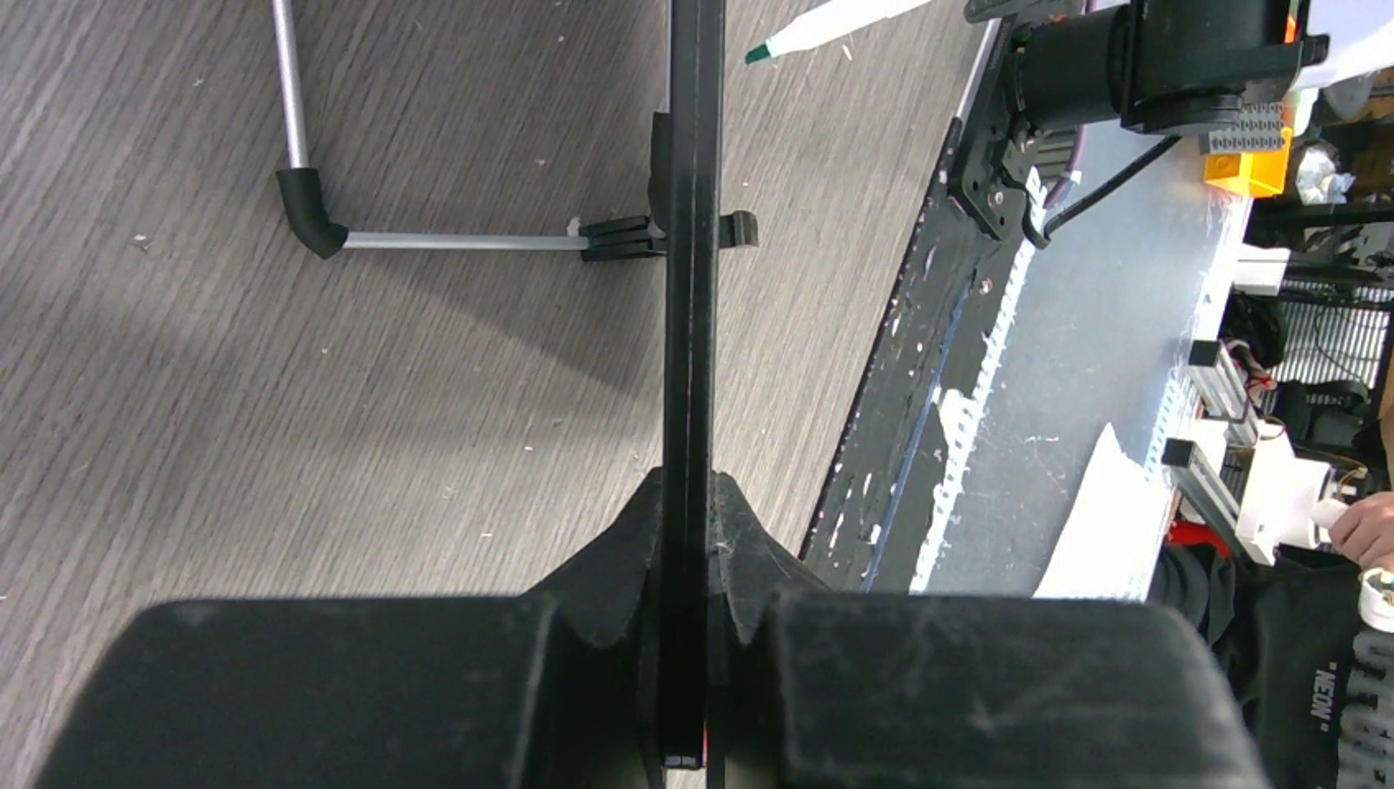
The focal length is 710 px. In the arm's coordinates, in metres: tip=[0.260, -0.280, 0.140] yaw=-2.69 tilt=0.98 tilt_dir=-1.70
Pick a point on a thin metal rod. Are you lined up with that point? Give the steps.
Thin metal rod: pixel (288, 58)
Spot straight below the gripper: (459, 421)
Error right in the image ≈ -0.048 m
Error up in the image ≈ 0.109 m
Image right, in the arm's axes = (cos(yaw), sin(yaw)) = (cos(-2.69), sin(-2.69)) = (-0.900, -0.436)
Image up, in the arm's axes = (-sin(yaw), cos(yaw)) = (0.436, -0.900)
Move = error right * image right + error up * image up = -0.048 * (-0.900, -0.436) + 0.109 * (0.436, -0.900) = (0.091, -0.077) m
New position = tip + move = (0.260, -0.280) + (0.091, -0.077) = (0.351, -0.357) m
Distance to move = sqrt(0.091^2 + (-0.077)^2) = 0.119 m
Lined up (within 0.02 m)? 0.119 >= 0.02, so no
